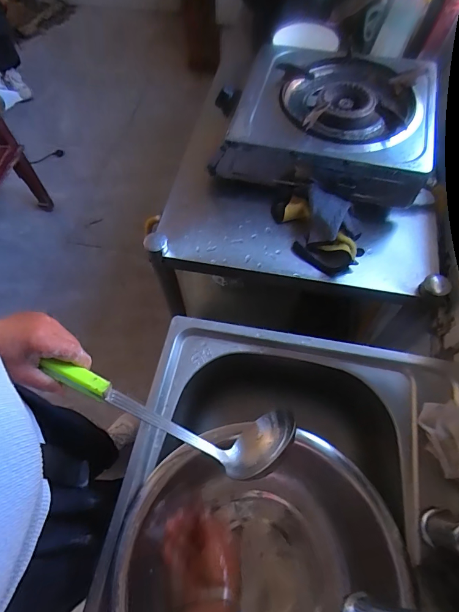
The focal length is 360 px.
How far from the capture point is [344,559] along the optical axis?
49.3 cm

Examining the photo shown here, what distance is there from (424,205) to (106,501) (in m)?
0.71

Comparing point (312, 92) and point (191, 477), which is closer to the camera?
point (191, 477)

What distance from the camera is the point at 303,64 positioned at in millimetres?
669

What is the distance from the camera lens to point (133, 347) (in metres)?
1.38

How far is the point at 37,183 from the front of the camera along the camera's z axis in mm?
1455

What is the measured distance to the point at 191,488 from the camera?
501mm

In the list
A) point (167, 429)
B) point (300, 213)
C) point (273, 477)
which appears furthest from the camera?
point (300, 213)

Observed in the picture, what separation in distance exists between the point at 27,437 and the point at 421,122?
67.6cm

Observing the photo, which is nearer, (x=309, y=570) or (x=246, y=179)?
(x=309, y=570)

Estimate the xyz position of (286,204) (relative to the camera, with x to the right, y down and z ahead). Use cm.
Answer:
(10.1, -18.0, 63.8)

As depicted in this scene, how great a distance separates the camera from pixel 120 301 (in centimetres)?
142.1

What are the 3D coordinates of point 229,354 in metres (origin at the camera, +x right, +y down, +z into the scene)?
(0.000, 0.072, 0.540)

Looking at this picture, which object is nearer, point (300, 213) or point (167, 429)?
point (167, 429)

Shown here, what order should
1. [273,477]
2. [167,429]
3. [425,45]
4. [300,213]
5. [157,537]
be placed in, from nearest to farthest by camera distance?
[167,429]
[157,537]
[273,477]
[300,213]
[425,45]

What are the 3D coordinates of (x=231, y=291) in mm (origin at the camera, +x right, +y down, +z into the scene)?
(5, -36, 857)

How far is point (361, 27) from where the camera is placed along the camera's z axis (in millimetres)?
781

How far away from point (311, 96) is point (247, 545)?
29.47 inches

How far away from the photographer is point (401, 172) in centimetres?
56.2

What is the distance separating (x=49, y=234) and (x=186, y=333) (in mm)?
1307

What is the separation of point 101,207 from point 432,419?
154.9 centimetres

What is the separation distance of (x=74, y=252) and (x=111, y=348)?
1.494ft

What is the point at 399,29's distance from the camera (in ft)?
2.43
